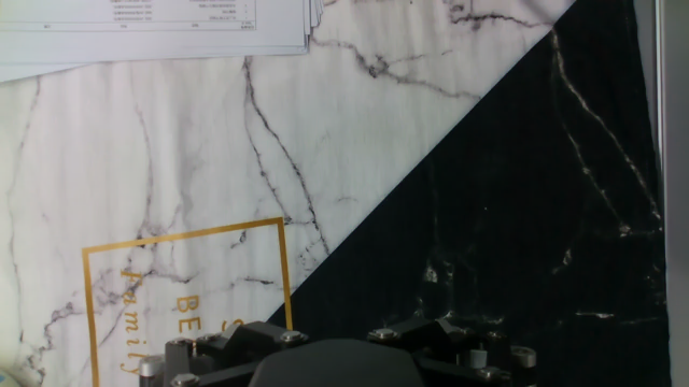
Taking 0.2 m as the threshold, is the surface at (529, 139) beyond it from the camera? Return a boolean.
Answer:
true
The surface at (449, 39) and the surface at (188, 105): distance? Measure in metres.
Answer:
0.234
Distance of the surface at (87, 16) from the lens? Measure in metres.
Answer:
0.419
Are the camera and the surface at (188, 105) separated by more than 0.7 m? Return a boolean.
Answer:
false
